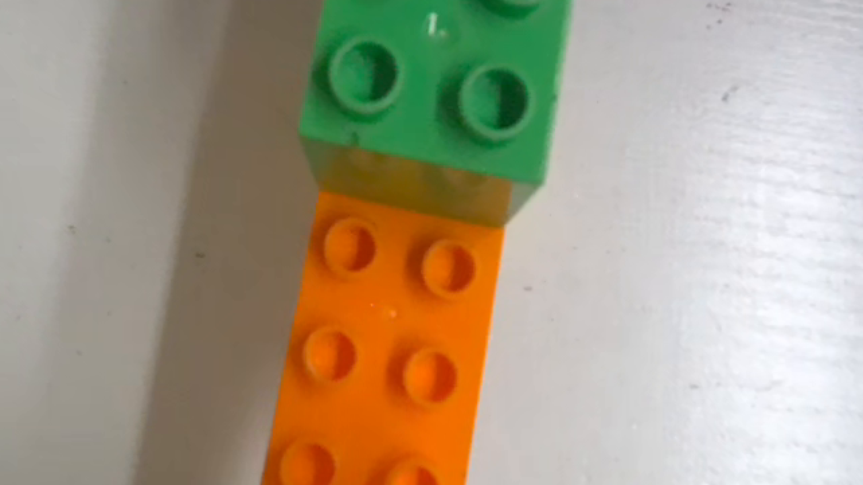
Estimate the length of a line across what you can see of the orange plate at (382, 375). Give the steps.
Real span: about 2.9 cm
Edge pixels: (288, 350), (479, 387)
Apparent span = sqrt((479 - 288)^2 + (387 - 350)^2) = 195 px
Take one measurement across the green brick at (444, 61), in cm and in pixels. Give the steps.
Real span: about 3.1 cm
Edge pixels: (318, 36), (558, 85)
Apparent span = sqrt((558 - 318)^2 + (85 - 36)^2) = 245 px
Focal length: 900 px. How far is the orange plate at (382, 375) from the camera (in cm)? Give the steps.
Depth = focal length * real span / apparent span = 900 * 2.9 / 195 = 13.4 cm
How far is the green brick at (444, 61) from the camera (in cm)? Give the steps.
Depth = focal length * real span / apparent span = 900 * 3.1 / 245 = 11.4 cm
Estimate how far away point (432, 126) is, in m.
0.11
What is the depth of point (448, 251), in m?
0.13
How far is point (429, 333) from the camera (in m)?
0.13
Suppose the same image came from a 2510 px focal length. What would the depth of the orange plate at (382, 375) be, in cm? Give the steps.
Depth = focal length * real span / apparent span = 2510 * 2.9 / 195 = 37.3 cm
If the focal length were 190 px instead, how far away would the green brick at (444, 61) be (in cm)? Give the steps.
Depth = focal length * real span / apparent span = 190 * 3.1 / 245 = 2.4 cm
